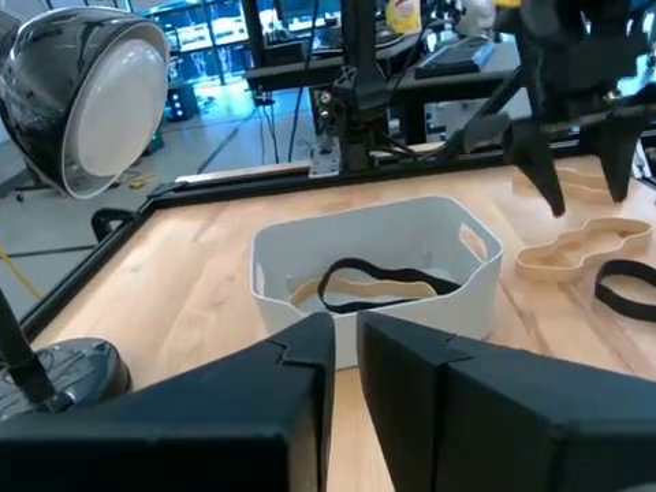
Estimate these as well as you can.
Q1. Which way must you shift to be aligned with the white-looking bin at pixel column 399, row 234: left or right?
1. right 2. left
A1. 1

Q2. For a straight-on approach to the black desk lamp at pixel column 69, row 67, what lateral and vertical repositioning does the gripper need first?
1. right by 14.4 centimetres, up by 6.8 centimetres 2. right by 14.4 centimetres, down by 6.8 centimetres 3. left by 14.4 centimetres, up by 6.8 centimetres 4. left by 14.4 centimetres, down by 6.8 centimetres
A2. 3

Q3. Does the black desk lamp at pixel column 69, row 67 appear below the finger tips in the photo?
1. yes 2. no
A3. 2

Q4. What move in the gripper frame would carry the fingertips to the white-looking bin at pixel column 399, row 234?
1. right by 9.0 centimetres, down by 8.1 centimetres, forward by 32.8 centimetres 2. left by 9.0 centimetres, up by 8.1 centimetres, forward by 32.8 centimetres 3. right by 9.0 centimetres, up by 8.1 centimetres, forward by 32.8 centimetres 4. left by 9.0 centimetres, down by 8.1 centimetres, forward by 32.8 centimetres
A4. 1

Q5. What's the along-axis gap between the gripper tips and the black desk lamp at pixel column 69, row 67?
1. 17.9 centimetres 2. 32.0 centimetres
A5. 1

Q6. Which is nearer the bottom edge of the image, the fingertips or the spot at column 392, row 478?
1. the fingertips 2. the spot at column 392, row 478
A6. 2

